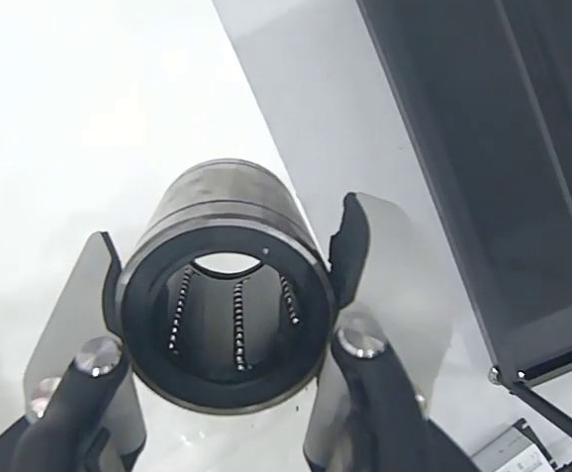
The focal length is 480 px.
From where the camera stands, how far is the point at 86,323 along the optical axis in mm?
94

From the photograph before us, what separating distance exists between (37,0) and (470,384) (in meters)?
0.963

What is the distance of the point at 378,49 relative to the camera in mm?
865

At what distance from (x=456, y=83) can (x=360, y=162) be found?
0.709 feet

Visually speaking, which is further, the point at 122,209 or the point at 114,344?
the point at 122,209

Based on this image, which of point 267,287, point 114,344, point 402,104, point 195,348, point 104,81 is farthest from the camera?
point 402,104

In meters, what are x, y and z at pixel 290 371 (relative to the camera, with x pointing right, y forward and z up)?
(0.000, 0.104, -0.030)

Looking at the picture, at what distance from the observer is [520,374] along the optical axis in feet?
2.936

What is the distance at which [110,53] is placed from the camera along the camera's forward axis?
0.788 ft

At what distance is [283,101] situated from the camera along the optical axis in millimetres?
898

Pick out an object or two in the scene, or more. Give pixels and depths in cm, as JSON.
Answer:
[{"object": "dark cylindrical linear bearing", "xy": [227, 297], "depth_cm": 13.3}]

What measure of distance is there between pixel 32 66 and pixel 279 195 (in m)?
0.192

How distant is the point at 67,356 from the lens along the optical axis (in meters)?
0.087

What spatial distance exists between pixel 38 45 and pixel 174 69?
73mm

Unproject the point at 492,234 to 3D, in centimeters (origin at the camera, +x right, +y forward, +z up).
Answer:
(36.3, 87.5, 0.2)

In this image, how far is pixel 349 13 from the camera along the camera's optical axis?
904 mm

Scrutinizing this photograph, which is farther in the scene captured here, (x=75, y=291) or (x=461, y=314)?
(x=461, y=314)

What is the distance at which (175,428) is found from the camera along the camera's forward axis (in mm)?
272
